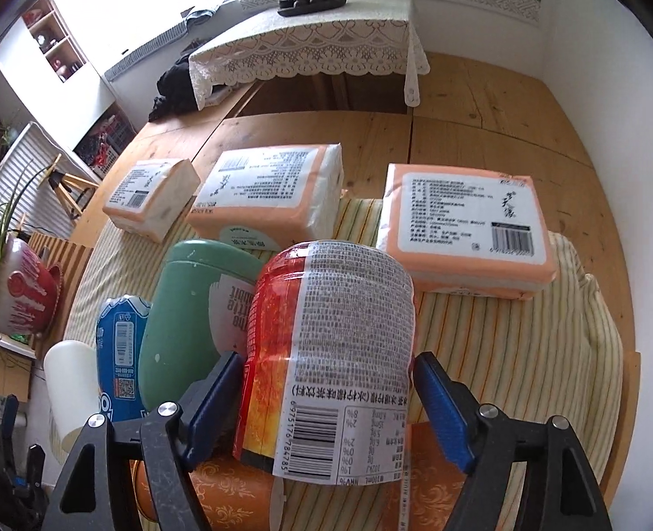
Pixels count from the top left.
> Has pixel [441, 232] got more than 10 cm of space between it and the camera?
yes
